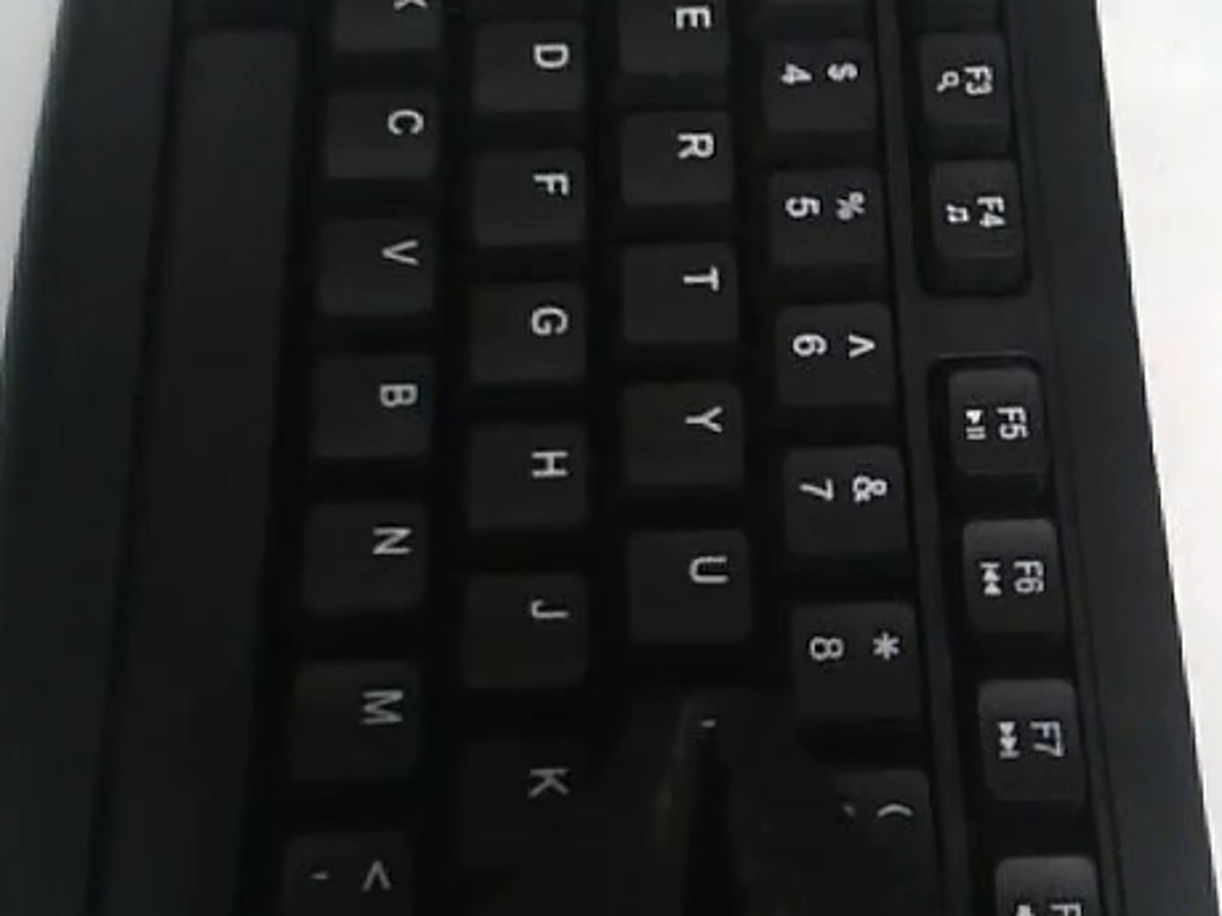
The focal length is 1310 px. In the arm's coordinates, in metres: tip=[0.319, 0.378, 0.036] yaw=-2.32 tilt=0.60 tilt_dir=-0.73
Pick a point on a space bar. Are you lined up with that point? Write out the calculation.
Space bar: pixel (203, 456)
Spot straight below the gripper: (701, 859)
Offset right in the picture ~ -0.061 m
Offset up in the picture ~ 0.046 m
Picture right, in the arm's axes = (cos(yaw), sin(yaw)) = (cos(-2.32), sin(-2.32)) = (-0.681, -0.732)
Picture up, in the arm's axes = (-sin(yaw), cos(yaw)) = (0.732, -0.681)
Move = offset right * picture right + offset up * picture up = -0.061 * (-0.681, -0.732) + 0.046 * (0.732, -0.681) = (0.075, 0.013) m
Target = tip + move = (0.319, 0.378) + (0.075, 0.013) = (0.394, 0.391) m
Distance to move = sqrt(0.075**2 + 0.013**2) = 0.076 m
Lined up (within 0.02 m)? 0.076 >= 0.02, so no
